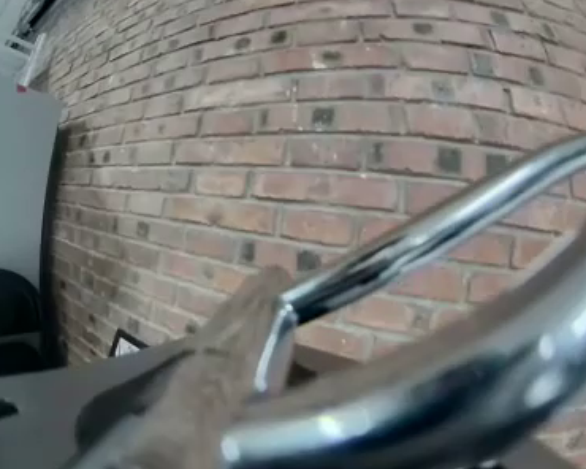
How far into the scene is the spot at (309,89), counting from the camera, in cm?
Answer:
It's about 37.7 cm away.
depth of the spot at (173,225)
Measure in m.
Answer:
Maybe 0.434 m.
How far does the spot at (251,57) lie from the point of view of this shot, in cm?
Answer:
That's 39.7 cm.
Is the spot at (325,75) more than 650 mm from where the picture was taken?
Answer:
no
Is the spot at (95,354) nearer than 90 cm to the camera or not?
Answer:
yes
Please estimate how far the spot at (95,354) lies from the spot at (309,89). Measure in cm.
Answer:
Straight line: 84.6 cm.
